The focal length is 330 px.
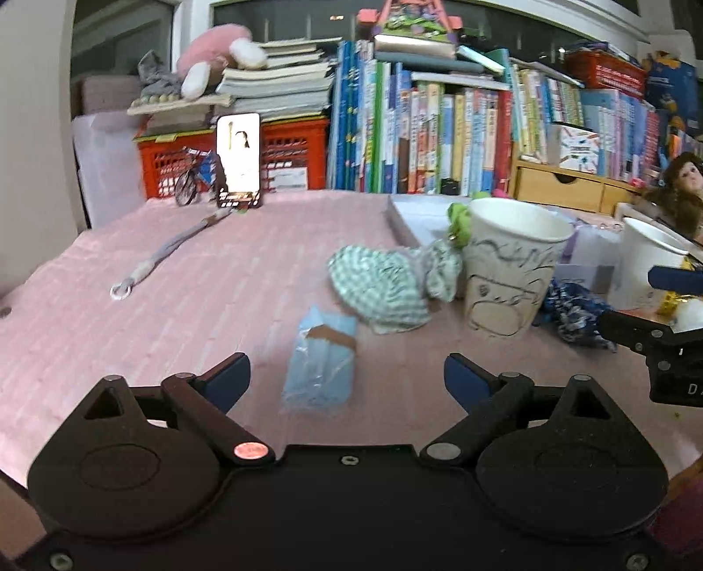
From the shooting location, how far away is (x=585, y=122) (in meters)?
0.565

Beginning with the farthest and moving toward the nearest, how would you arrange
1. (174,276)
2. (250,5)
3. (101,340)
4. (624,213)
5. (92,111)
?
1. (250,5)
2. (624,213)
3. (92,111)
4. (174,276)
5. (101,340)

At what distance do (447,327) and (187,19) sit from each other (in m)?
0.928

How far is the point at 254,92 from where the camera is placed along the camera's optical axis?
486 millimetres

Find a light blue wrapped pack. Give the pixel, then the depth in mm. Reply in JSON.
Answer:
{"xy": [320, 363], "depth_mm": 186}

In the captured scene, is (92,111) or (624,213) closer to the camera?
(92,111)

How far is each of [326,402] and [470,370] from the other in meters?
0.092

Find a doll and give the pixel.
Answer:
[679, 185]

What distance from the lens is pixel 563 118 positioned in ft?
1.885

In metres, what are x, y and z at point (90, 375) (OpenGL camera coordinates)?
(-0.182, -0.069, -0.169)

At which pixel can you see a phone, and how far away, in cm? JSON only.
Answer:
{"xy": [238, 160], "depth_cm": 49.8}

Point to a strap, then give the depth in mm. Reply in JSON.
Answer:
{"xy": [169, 247], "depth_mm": 348}

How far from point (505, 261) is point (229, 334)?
19.4 centimetres

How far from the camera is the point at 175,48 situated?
588 millimetres

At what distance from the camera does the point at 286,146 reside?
543 mm

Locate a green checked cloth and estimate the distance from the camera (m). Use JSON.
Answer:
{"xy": [387, 286], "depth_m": 0.210}

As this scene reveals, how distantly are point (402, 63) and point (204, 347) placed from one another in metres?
0.579

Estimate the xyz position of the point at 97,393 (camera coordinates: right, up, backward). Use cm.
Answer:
(-7.3, -3.4, -7.0)

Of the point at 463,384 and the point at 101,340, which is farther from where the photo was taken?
the point at 101,340

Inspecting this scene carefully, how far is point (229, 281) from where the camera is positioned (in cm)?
29.2

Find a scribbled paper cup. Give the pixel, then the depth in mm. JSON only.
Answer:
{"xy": [510, 268], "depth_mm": 186}

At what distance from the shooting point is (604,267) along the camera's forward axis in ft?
0.832

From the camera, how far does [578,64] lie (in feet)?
1.803
